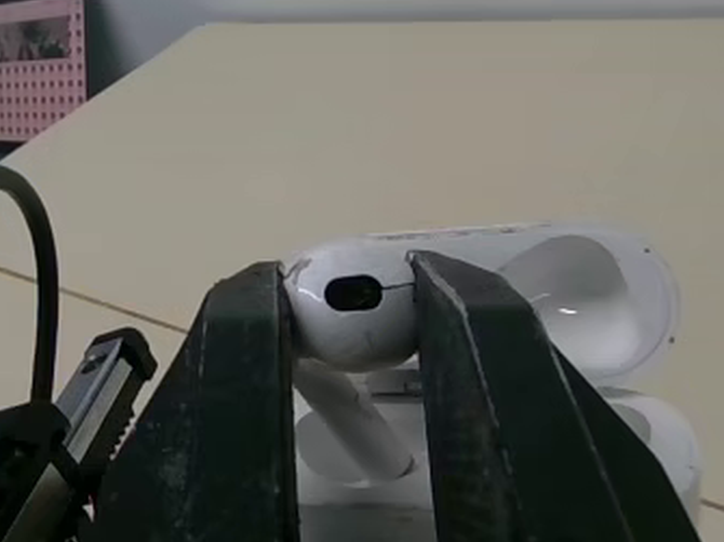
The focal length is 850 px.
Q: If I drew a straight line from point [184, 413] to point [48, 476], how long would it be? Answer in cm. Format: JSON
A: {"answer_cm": 7.5}
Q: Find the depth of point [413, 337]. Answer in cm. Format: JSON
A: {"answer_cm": 9.9}
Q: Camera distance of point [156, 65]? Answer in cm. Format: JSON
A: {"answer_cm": 79.1}
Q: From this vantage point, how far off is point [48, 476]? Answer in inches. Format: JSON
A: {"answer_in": 5.2}
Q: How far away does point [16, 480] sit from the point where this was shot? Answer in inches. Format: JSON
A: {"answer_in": 5.0}
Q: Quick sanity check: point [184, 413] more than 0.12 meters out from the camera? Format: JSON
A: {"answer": false}
